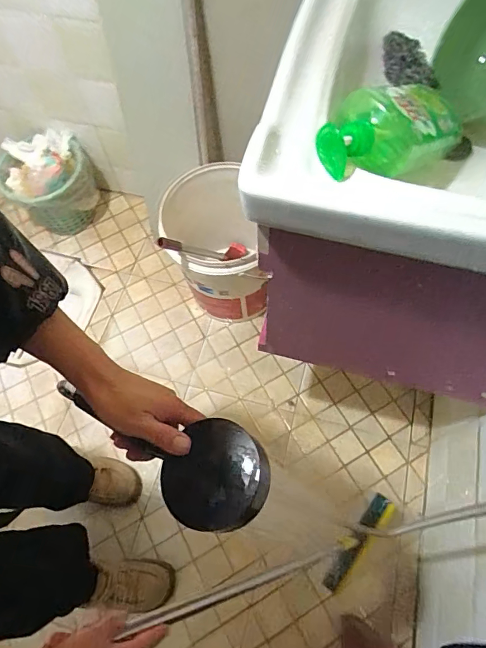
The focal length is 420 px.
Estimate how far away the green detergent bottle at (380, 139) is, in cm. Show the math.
Edges: (315, 137), (462, 129)
Real span ≈ 18.2 cm
Span in pixels = √((462 - 315)² + (137 - 129)²) = 147 px
Depth = focal length · real span / span in pixels = 420 · 18.2 / 147 = 52.0 cm
